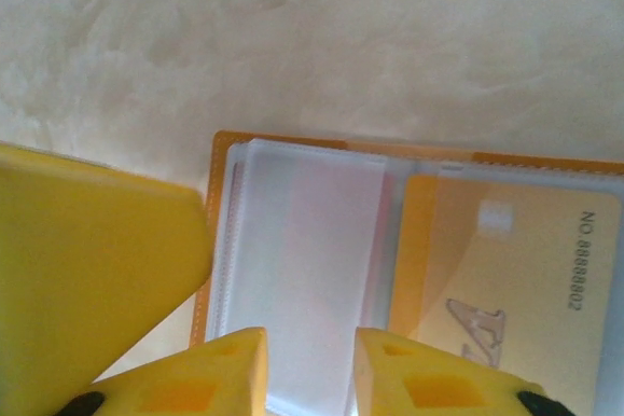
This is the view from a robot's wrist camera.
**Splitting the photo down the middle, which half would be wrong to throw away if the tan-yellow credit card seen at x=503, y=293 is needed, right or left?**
Right

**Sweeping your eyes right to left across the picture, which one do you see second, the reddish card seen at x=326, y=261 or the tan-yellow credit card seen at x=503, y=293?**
The reddish card

